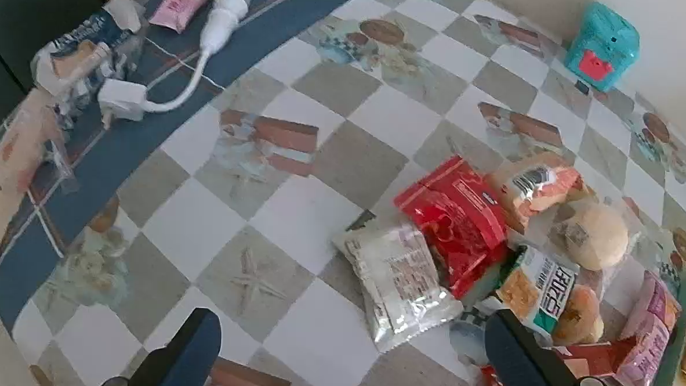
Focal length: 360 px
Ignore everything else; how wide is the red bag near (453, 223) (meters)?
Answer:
0.057 meters
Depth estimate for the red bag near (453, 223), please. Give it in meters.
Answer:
0.233 meters
